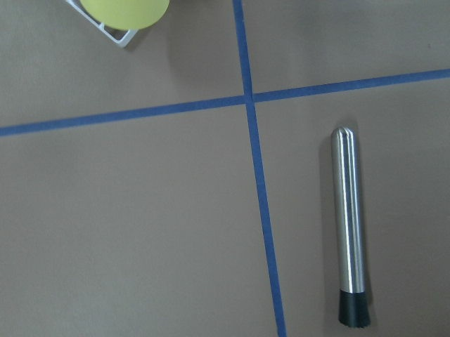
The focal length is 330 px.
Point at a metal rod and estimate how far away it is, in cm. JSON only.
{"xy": [349, 225], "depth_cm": 36.2}
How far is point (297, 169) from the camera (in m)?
0.361
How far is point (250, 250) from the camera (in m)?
0.365
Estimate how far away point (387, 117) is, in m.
0.362
